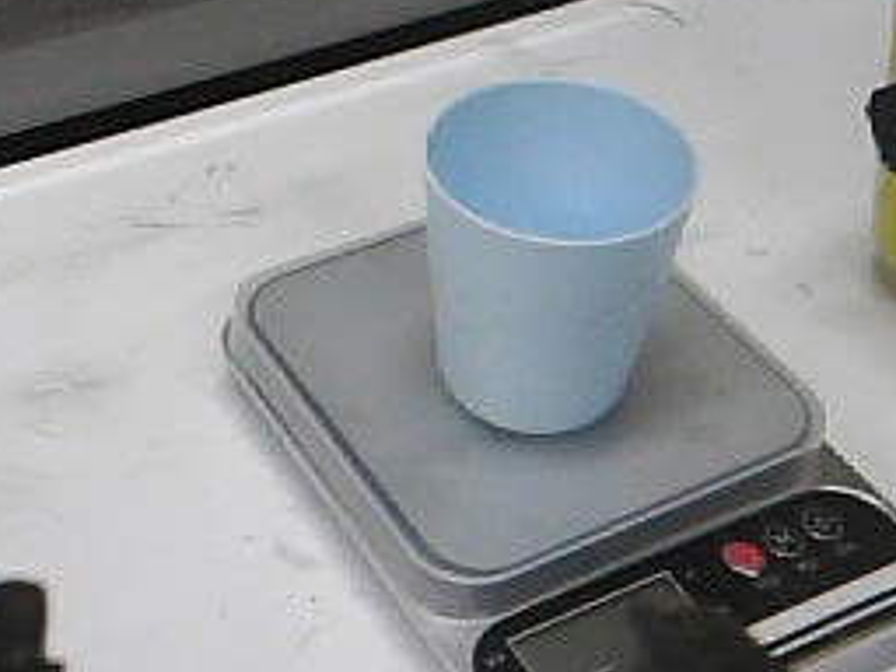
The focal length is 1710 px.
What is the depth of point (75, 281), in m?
0.610
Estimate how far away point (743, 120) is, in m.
0.700
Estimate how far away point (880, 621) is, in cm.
47.6
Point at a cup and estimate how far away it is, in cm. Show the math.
Location: (561, 183)
Edge pixels: (561, 82), (561, 432)
Apparent size = 432 - 82 = 350 px
True size ≈ 10.0 cm
Distance = focal length · true size / apparent size = 1710 · 10.0 / 350 = 48.9 cm
